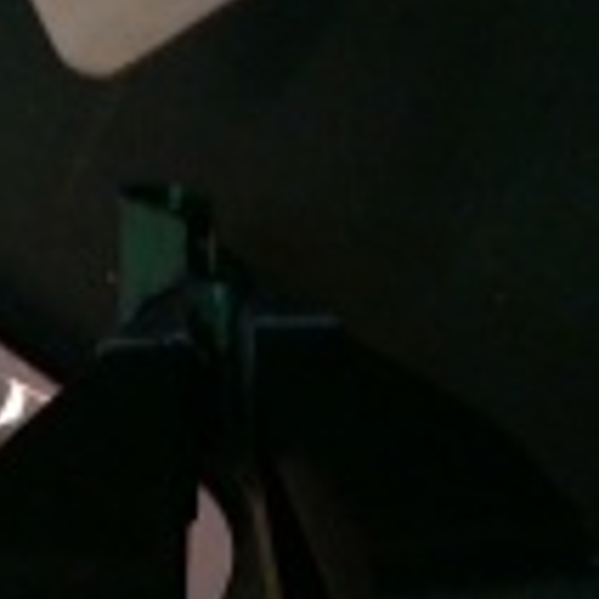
pixel 415,93 distance from viewpoint - 7.8 inches
which farther pixel 409,488 or pixel 584,262 - Pixel 584,262
distance camera to pixel 477,302 - 8.4 inches
point-to-point distance pixel 415,64–pixel 477,302 - 1.8 inches
closer one (pixel 358,466, pixel 409,25) - Pixel 358,466
spatial distance pixel 409,488 to pixel 415,93 - 4.9 inches
